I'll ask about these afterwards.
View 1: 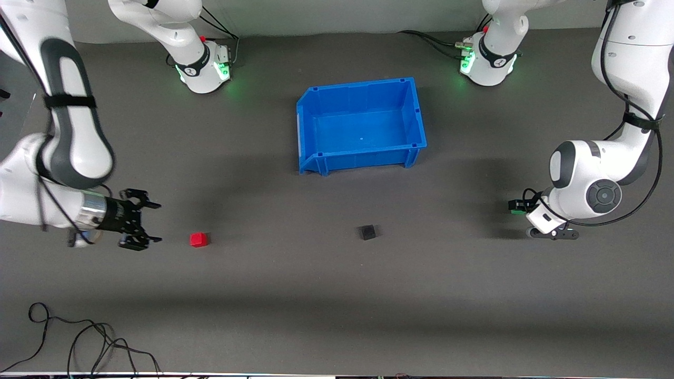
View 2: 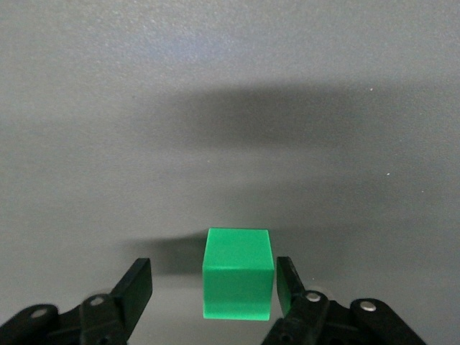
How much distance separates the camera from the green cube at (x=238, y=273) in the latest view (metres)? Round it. About 0.13 meters.
